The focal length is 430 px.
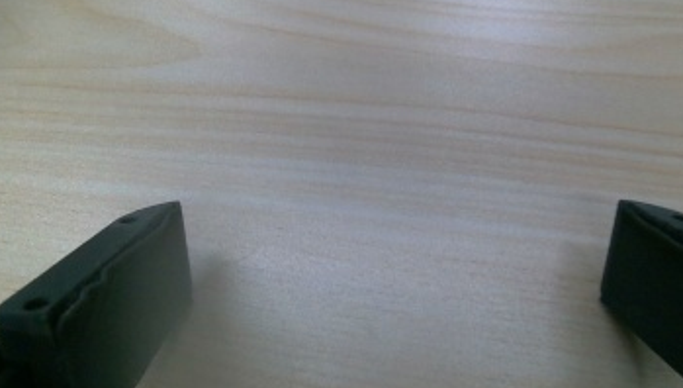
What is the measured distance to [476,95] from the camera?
0.121 metres

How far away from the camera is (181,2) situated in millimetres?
142

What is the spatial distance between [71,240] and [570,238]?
0.122 m

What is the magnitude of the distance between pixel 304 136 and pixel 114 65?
2.54 inches

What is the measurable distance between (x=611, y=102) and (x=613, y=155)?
0.060 ft

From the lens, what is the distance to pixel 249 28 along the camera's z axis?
0.446 ft

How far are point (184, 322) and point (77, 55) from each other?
0.304 ft

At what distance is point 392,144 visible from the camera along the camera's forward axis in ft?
0.377

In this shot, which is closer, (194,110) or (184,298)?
(184,298)

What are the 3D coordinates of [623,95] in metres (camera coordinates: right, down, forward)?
(0.082, -0.029, 0.119)

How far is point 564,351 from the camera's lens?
0.091 metres

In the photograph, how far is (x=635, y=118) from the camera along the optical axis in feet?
0.380

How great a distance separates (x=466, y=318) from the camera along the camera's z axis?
9.4cm

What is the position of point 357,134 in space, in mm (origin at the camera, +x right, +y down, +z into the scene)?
(4, -16, 117)

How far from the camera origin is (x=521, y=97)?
0.120 meters

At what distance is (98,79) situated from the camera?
129mm

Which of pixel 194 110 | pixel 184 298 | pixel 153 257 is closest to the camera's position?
pixel 153 257

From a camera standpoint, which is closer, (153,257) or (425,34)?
(153,257)

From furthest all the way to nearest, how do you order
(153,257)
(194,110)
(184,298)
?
(194,110) > (184,298) > (153,257)

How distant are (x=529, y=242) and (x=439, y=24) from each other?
0.075 metres

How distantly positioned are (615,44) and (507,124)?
0.162 feet

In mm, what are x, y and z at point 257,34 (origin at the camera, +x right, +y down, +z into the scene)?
(-26, -50, 135)

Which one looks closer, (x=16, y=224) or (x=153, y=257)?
(x=153, y=257)
